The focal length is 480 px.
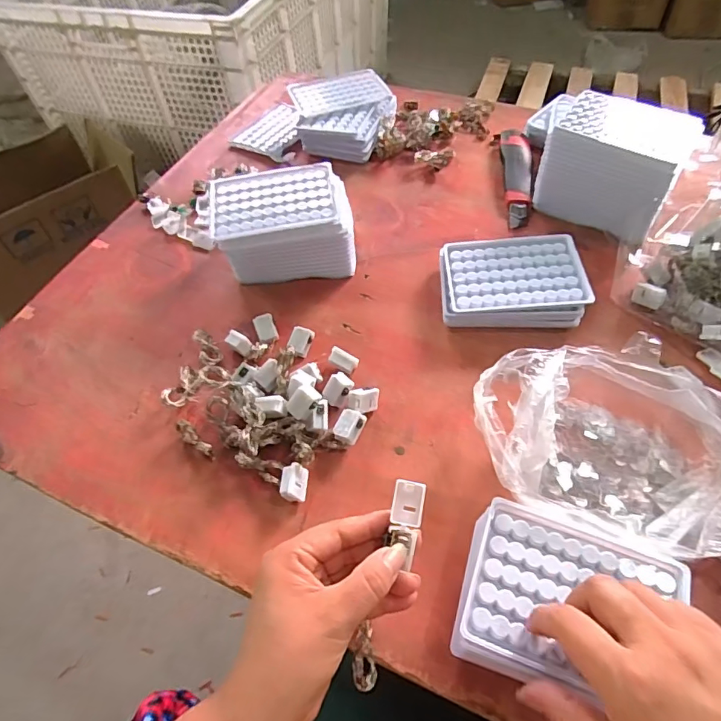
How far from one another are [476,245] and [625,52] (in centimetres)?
180.6

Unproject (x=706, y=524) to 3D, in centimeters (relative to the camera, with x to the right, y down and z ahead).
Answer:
(23.6, 11.2, 32.9)

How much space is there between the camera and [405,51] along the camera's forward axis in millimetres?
1853

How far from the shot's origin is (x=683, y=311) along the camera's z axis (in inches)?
18.22

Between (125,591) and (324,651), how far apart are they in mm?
749

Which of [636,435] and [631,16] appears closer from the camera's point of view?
[636,435]

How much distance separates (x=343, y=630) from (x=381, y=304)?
321 mm

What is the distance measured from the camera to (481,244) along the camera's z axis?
505mm

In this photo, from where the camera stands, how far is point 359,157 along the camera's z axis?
0.636 meters

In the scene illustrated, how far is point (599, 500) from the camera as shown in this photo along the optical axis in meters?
0.372

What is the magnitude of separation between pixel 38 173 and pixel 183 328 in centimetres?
107.4

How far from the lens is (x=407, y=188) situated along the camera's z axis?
0.610 metres

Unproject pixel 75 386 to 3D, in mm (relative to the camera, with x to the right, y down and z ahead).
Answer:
(-273, 25, 462)

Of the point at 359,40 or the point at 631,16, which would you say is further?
the point at 631,16

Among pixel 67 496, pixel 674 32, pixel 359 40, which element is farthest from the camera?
pixel 674 32

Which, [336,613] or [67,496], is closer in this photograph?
[336,613]

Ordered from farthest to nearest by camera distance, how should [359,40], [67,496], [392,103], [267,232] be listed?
[359,40], [392,103], [267,232], [67,496]

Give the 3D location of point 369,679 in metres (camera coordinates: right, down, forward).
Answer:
(0.005, 0.197, 0.297)

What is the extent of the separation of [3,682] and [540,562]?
0.868 meters

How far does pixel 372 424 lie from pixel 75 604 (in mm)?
730

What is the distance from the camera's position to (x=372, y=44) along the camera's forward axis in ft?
5.214

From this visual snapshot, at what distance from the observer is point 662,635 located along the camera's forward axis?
234 mm

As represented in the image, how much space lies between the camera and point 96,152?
1.268m
